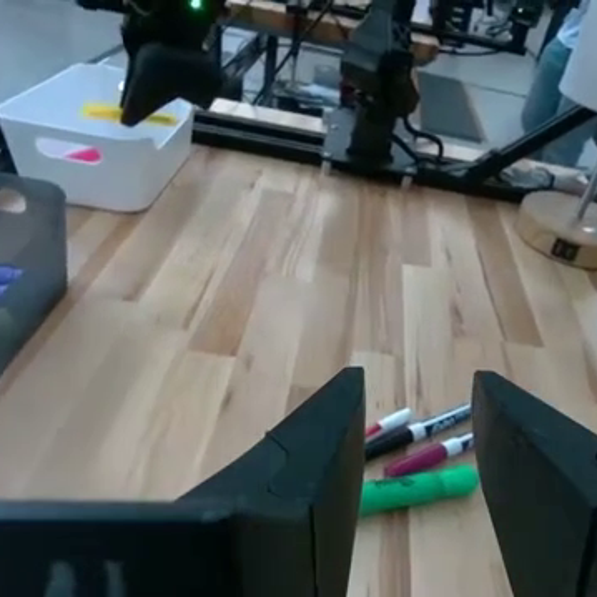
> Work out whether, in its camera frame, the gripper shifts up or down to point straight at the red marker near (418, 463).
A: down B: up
A
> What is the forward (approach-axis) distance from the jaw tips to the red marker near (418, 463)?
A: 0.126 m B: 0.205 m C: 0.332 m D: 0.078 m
B
